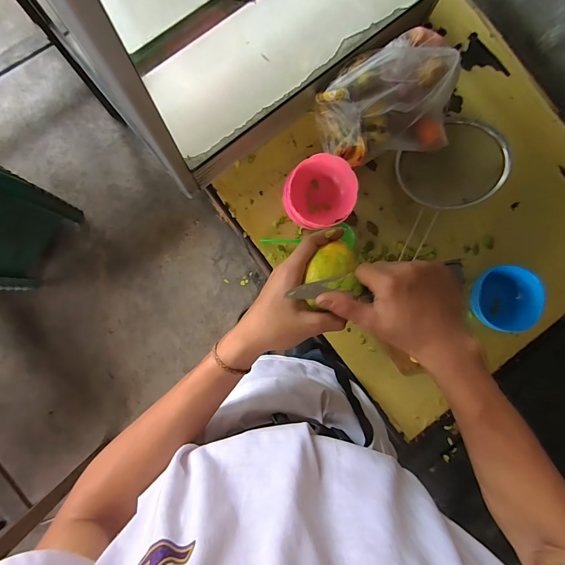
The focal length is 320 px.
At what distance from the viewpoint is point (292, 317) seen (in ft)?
1.012

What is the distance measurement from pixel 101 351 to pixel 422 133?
4.978 feet

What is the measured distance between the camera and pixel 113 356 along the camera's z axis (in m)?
1.422

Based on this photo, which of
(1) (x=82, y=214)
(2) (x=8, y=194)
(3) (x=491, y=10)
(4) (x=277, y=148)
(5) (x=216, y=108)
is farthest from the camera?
(1) (x=82, y=214)

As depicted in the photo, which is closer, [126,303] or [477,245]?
[477,245]

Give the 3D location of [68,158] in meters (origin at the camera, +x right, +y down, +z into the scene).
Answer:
(-1.061, -0.613, 1.564)

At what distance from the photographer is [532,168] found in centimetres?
83.7

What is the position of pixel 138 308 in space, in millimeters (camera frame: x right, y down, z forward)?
(-660, 121, 1445)

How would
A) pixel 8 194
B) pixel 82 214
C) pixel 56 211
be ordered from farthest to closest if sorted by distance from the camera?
pixel 82 214 > pixel 56 211 > pixel 8 194

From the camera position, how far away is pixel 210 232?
154.1 cm

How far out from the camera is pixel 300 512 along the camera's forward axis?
207 mm

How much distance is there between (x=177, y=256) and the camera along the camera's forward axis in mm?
1519

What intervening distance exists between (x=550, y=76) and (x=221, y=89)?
862 millimetres

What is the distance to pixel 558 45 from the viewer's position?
77.9 centimetres

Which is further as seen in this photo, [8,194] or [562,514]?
[8,194]

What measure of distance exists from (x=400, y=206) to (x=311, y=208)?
224 mm

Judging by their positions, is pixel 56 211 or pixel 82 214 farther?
pixel 82 214

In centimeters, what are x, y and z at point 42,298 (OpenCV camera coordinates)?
(-110.2, 7.3, 145.0)

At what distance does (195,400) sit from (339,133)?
577 mm

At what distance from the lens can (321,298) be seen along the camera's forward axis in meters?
0.303

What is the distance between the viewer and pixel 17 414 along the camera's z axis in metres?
1.447

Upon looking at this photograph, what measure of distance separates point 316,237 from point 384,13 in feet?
2.164

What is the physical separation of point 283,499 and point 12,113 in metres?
2.180
